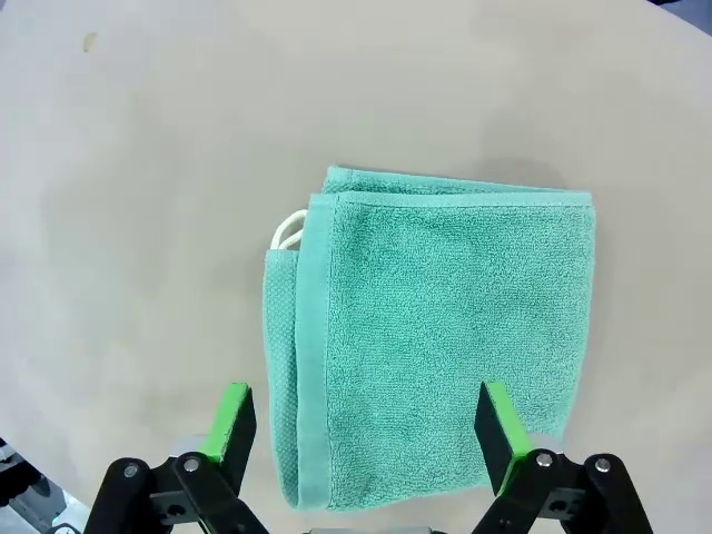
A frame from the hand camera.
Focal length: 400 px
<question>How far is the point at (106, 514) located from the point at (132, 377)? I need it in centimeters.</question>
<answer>26.8 centimeters</answer>
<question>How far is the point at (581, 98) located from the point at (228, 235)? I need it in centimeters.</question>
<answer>24.0 centimeters</answer>
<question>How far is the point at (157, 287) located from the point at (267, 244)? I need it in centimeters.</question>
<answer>9.9 centimeters</answer>
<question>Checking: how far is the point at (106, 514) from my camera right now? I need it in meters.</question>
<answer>0.065 meters</answer>
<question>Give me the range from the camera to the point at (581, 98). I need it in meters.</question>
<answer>0.200 meters</answer>
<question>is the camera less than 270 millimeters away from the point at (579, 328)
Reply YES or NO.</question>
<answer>YES</answer>
